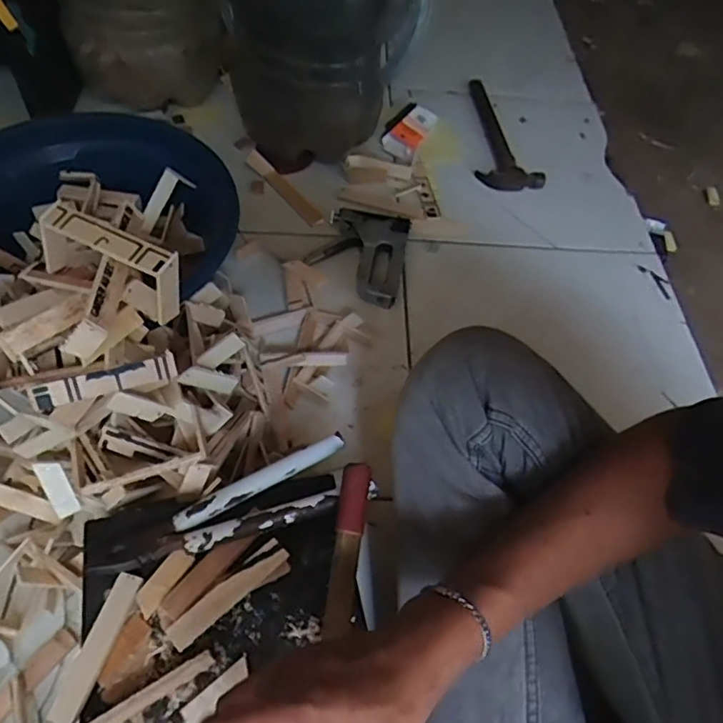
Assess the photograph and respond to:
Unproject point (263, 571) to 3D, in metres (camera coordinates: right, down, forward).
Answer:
(-0.074, 0.159, 0.430)

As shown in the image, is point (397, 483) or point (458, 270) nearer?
point (397, 483)

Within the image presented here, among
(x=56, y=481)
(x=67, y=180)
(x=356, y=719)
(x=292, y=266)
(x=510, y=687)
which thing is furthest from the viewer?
(x=67, y=180)

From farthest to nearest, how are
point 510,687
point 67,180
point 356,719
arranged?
1. point 67,180
2. point 510,687
3. point 356,719

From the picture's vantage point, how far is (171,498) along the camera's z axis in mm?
500

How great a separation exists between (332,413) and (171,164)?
36.4cm

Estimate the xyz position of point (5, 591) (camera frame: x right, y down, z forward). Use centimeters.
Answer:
(-33.6, 21.7, 53.5)

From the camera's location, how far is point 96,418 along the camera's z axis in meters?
0.488

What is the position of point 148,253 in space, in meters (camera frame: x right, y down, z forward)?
(-0.142, -0.072, 0.379)

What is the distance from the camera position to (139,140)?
693mm

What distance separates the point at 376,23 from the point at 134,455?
615mm

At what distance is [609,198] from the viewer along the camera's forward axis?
0.861m

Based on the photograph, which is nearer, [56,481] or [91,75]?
[56,481]

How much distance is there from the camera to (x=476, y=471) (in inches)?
16.77

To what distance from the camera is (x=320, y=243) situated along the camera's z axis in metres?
0.800

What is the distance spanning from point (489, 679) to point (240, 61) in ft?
2.495

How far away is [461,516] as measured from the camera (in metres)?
0.421

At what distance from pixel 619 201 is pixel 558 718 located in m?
0.727

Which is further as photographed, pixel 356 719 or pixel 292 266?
pixel 292 266

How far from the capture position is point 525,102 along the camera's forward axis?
97.1cm

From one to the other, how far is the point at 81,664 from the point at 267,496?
0.560 ft

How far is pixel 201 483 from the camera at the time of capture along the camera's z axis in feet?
1.566

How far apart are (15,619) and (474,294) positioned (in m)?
0.644
